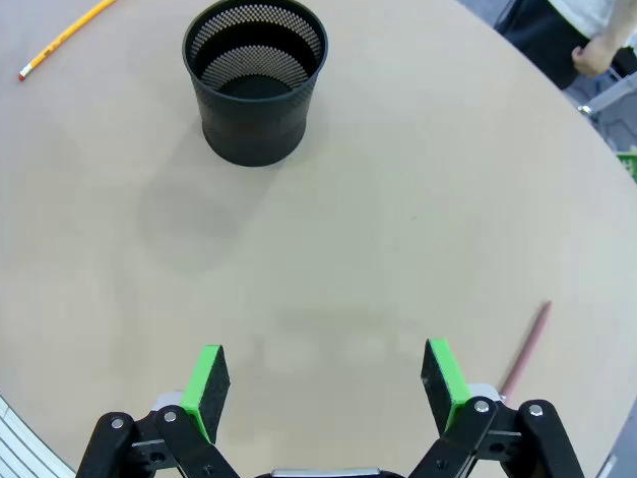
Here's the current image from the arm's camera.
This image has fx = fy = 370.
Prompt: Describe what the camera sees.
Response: A robot gripper with two fingers reaches over a pale tabletop. A mesh cup stands near the far side, with a pencil lying to its left and another thin, pencil-like item by the right finger. Part of a person can be seen beyond the table's edge at the top right.

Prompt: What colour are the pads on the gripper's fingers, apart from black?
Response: They are bright green.

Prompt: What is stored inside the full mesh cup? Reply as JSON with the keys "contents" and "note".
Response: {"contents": null, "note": "The mesh cup is not full; it looks empty."}

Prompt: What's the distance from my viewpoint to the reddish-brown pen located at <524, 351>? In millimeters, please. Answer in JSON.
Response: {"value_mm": 283}

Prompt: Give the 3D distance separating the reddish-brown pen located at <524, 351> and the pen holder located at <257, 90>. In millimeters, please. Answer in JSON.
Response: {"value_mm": 320}

